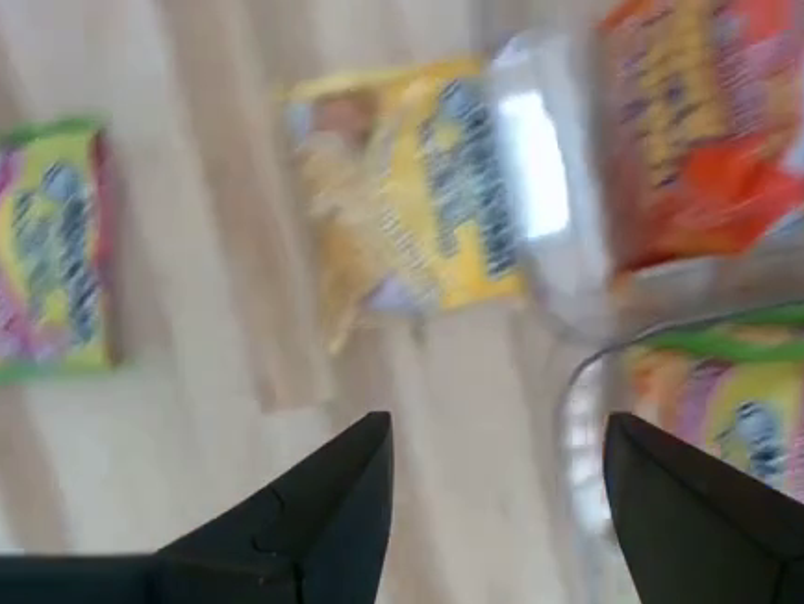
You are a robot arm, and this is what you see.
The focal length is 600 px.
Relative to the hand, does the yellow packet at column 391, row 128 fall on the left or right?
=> Left.
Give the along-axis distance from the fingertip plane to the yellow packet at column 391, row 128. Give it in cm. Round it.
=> About 22 centimetres.
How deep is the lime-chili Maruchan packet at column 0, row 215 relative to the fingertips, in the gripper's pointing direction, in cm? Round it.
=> About 21 centimetres.
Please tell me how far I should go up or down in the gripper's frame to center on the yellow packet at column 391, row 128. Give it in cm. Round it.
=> Up by 5 centimetres.
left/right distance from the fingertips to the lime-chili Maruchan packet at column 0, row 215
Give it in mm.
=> Left by 239 millimetres.
